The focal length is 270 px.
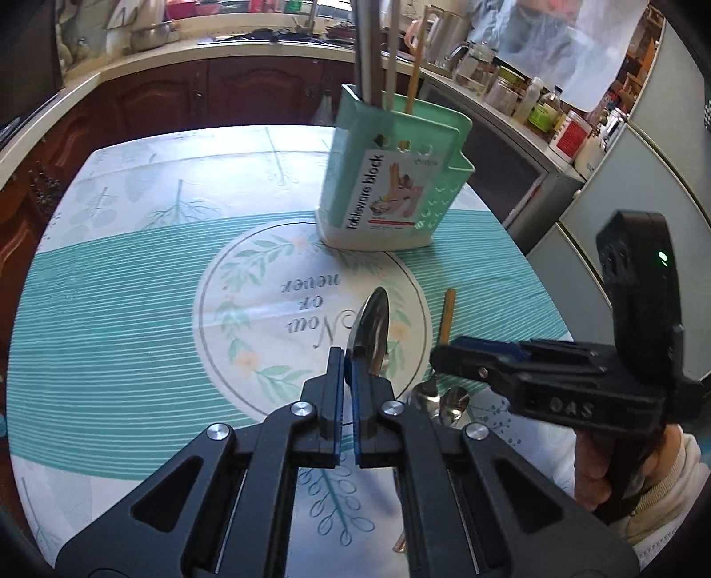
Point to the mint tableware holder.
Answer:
(391,191)

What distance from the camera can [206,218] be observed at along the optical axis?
0.758 feet

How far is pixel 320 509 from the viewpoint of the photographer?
4.82 inches

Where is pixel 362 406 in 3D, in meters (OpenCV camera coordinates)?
(0.005, 0.041, 0.083)

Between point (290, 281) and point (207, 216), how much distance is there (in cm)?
10.8

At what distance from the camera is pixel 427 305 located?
236 millimetres

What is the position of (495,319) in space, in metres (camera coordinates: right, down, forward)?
(0.150, 0.040, 0.248)

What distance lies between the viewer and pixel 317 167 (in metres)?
0.319

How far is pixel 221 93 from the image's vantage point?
0.754 m

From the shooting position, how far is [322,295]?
0.216 meters

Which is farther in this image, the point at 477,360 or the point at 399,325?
the point at 399,325

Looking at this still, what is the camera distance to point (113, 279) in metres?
0.170

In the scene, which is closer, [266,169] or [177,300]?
[177,300]

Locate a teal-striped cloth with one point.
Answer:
(111, 334)

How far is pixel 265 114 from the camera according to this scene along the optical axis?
90.1 centimetres

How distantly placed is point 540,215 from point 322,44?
1.042 m

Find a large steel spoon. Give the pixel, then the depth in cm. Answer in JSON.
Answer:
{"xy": [373, 325], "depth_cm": 13.4}

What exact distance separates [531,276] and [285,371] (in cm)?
32.6

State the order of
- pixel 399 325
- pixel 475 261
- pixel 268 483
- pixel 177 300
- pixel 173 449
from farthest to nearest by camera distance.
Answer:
pixel 475 261 → pixel 399 325 → pixel 177 300 → pixel 173 449 → pixel 268 483

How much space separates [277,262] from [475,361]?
0.550 ft
